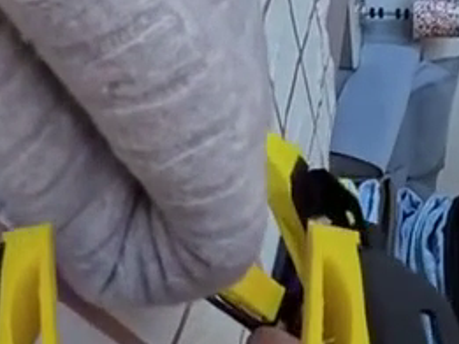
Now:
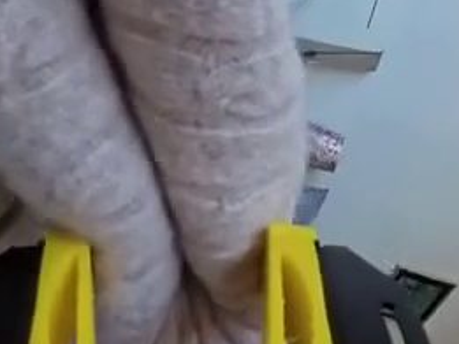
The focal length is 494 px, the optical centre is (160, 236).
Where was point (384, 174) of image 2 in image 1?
out of view
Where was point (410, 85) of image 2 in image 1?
out of view
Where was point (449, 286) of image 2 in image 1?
out of view
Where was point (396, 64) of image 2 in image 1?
out of view
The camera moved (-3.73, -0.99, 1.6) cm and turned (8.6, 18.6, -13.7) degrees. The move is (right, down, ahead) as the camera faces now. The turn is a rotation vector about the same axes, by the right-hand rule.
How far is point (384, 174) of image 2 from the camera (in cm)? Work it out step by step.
Match in image 1: out of view, so can't triangulate
Estimated depth: about 247.7 cm
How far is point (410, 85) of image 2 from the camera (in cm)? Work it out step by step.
Match in image 1: out of view, so can't triangulate
Estimated depth: about 205.9 cm
